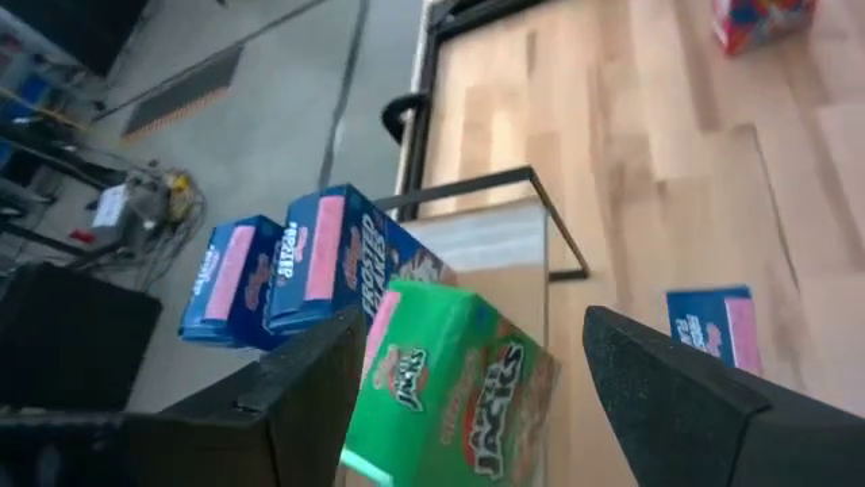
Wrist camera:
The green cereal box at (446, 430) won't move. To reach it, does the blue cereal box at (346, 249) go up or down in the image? Down
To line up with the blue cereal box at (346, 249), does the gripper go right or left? Left
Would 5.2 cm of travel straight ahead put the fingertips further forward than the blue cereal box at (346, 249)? No
